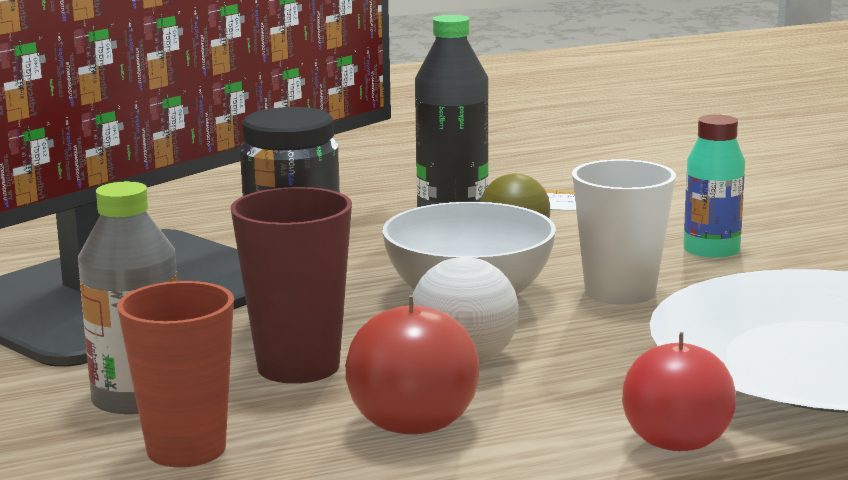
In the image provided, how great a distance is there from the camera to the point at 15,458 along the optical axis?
0.890m

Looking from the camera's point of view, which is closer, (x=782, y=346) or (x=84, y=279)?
(x=84, y=279)

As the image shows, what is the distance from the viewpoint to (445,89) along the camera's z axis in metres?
1.255

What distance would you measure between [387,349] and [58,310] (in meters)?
0.313

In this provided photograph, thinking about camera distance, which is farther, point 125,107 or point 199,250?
point 199,250

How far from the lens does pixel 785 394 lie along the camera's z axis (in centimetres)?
94.7

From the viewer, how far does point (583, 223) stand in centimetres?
109.5

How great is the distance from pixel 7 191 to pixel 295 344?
0.761 feet

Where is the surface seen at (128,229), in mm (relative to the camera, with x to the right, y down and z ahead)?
(-176, -6, 918)

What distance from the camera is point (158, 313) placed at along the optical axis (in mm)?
895

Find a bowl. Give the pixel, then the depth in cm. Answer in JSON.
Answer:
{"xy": [470, 239], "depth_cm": 116.6}

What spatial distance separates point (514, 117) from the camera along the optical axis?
1608 millimetres

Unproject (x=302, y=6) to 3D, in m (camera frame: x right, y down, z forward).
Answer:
(-0.095, -0.182, 1.199)

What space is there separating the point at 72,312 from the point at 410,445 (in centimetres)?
30.6

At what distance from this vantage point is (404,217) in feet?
3.752

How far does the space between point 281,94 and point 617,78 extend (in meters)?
0.661

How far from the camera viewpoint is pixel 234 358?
3.354ft

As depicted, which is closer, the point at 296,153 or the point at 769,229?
the point at 296,153
